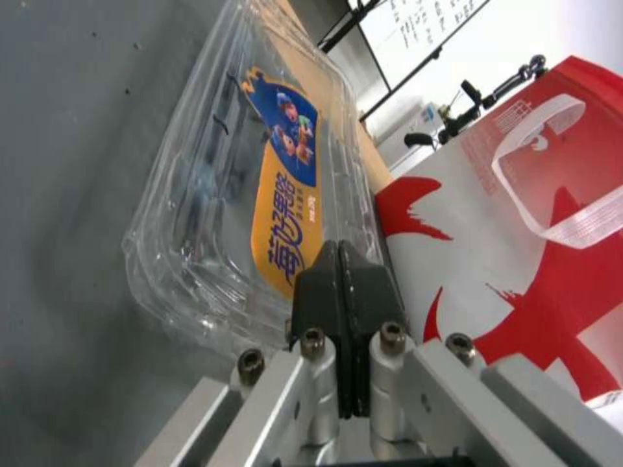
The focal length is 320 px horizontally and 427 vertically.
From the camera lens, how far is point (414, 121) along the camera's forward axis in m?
2.909

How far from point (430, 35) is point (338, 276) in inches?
109.47

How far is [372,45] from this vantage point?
247.6cm

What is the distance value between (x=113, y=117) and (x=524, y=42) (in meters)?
3.306

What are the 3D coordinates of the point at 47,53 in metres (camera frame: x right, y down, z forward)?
(-0.100, -0.052, 0.118)

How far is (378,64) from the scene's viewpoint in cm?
257.5

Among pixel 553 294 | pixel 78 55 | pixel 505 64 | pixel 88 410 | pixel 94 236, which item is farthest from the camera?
pixel 505 64

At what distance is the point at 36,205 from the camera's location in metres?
0.095

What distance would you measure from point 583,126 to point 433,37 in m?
2.493

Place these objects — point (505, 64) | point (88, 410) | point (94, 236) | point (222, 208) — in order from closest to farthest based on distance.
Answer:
point (88, 410), point (94, 236), point (222, 208), point (505, 64)

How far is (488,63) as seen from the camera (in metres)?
2.698

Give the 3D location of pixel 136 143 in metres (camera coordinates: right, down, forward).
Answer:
(-0.077, -0.031, 0.138)

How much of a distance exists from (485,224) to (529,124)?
3.61 inches

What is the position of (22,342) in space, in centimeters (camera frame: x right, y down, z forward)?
(-7.4, 2.0, 8.0)

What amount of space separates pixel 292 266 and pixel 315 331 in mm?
60

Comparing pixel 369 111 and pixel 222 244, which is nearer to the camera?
pixel 222 244

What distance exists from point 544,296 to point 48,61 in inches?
15.23

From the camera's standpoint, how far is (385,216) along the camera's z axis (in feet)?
1.560

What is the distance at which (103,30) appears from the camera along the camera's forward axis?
0.485 feet

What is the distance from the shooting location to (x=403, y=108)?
291.7cm

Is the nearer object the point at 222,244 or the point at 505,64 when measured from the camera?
the point at 222,244

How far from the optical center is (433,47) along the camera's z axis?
8.225 feet

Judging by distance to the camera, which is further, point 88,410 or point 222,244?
point 222,244
